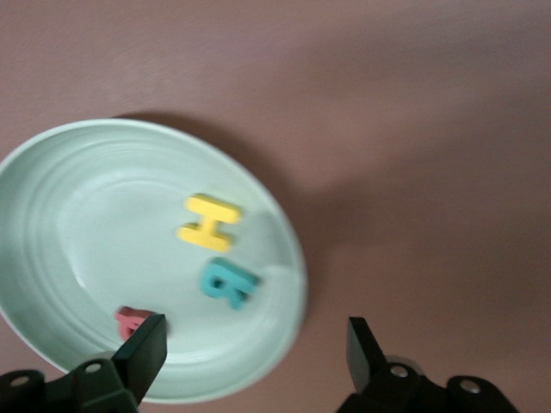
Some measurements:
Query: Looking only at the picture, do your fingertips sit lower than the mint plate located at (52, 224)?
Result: Yes.
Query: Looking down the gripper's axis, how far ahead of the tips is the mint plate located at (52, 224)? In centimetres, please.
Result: Roughly 5.5 cm ahead of the tips.
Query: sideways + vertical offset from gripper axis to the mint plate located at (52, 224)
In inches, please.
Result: You'd move 5.4 in to the left and 1.9 in up.
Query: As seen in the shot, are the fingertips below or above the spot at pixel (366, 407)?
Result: The fingertips appear above the spot at pixel (366, 407) in the shot.
